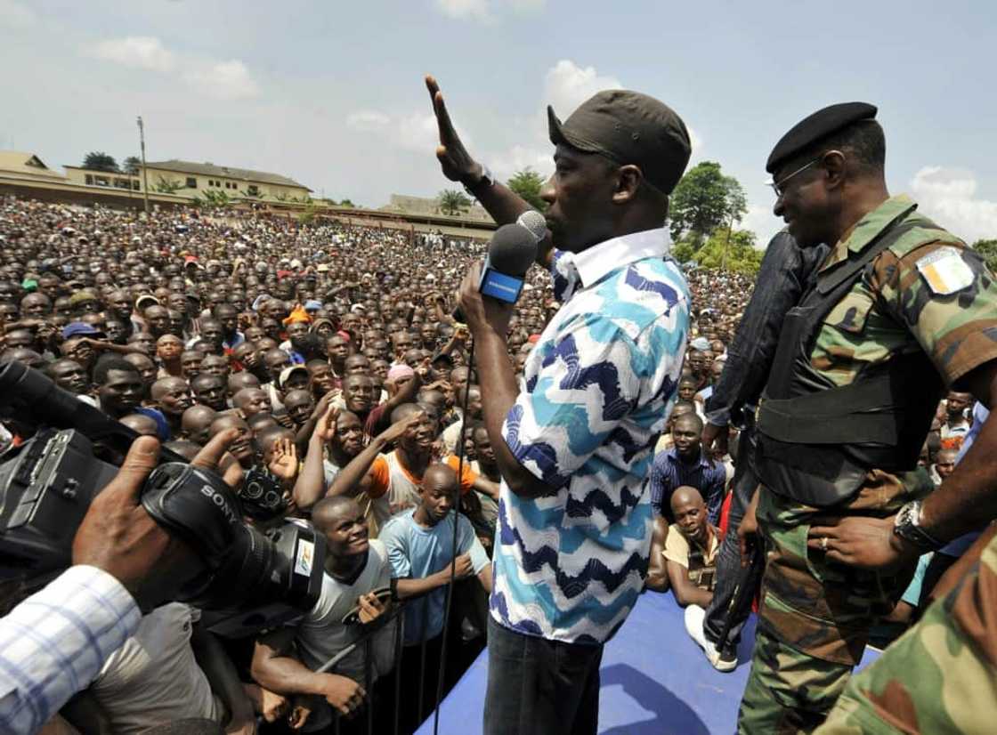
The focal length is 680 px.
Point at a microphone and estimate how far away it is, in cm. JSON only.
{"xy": [509, 259], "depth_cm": 107.4}
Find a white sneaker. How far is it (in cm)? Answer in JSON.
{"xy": [704, 642], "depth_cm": 226.8}
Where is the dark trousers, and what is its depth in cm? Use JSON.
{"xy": [733, 553], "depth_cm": 200.0}
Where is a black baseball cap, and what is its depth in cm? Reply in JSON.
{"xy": [628, 134], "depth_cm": 107.6}
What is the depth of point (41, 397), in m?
0.905
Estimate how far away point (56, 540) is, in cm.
81.0
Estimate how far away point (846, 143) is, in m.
1.277
